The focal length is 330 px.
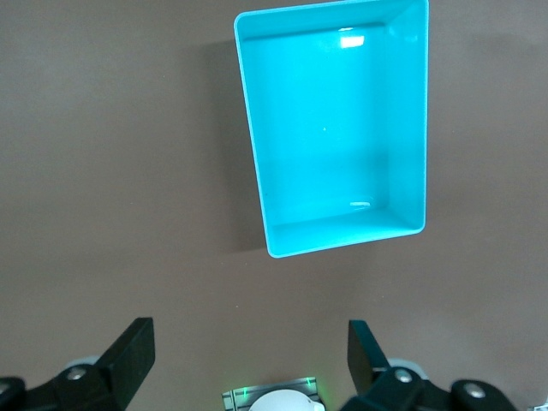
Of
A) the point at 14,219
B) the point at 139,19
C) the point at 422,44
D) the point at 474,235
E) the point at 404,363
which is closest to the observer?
the point at 422,44

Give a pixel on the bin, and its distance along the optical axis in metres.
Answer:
[347,230], 0.517 metres

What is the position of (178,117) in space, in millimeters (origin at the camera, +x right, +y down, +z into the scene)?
(-149, -136, 504)

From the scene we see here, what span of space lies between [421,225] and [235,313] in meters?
0.364

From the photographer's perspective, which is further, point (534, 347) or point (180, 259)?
point (534, 347)

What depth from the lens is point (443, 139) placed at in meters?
0.566

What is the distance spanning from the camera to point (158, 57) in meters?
0.476

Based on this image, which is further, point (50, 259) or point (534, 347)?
point (534, 347)

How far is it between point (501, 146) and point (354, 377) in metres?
0.606

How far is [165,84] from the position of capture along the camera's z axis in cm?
48.8

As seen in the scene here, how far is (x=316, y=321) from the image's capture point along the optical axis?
64.8cm

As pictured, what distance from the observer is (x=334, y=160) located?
0.555m

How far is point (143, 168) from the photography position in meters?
0.520

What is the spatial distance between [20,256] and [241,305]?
0.377m

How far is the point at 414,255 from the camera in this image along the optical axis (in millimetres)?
630

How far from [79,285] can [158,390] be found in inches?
10.57

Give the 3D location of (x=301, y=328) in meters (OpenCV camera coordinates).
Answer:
(0.050, 0.238, 0.649)

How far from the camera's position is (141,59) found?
0.474 meters
